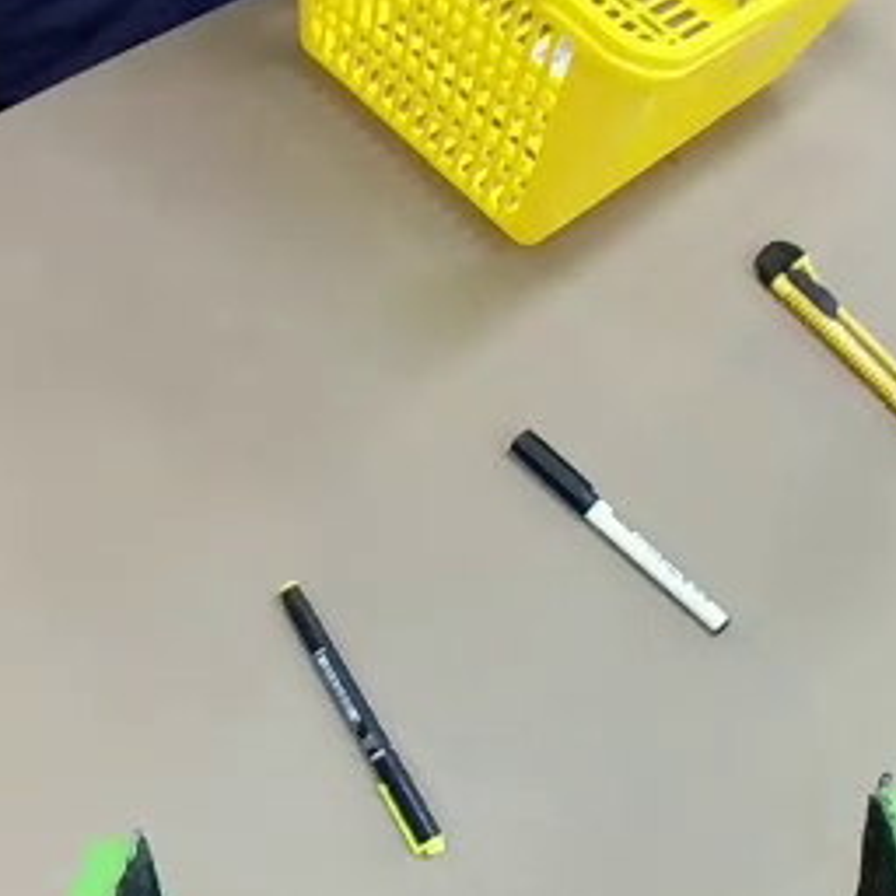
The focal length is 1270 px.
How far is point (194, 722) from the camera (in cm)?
52.3
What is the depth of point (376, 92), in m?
0.673
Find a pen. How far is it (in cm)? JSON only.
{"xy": [365, 719], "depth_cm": 53.5}
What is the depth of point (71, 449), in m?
0.568
